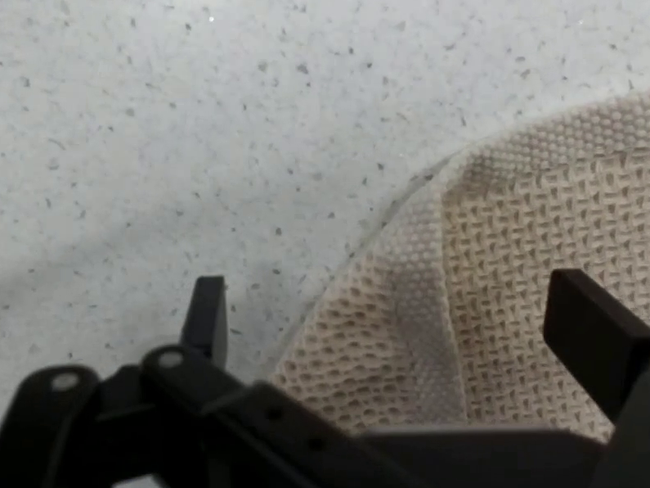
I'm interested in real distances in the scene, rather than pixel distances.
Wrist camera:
The Euclidean distance from the spot at 643,276 to the spot at 649,307 measures 1cm.
Looking through the camera, the spot at 600,2 is about 18cm away.
The actual distance between the spot at 292,164 and the spot at 600,2 is close to 10cm.
